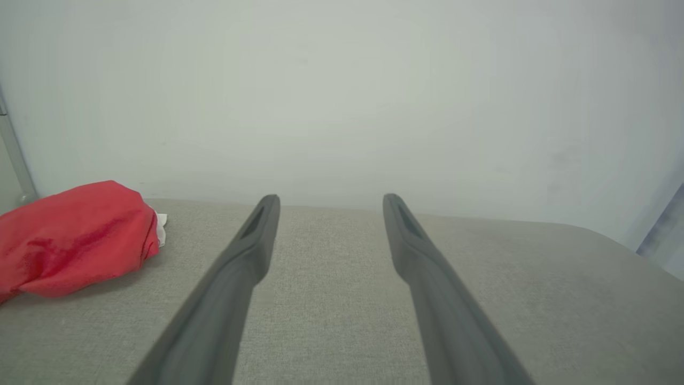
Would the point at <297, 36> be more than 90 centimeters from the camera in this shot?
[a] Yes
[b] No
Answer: [b]
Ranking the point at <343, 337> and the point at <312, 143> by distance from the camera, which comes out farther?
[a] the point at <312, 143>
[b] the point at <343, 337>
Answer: [a]
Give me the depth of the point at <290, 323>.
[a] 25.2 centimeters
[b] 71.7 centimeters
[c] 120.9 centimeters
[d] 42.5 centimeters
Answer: [a]
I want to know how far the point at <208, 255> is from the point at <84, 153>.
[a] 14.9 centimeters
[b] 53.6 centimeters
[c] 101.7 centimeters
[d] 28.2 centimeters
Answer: [b]
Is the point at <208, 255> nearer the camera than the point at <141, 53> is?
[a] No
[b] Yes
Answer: [b]
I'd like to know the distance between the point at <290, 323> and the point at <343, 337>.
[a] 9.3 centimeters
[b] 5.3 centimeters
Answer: [b]
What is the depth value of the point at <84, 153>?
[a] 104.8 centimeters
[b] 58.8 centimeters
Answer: [b]
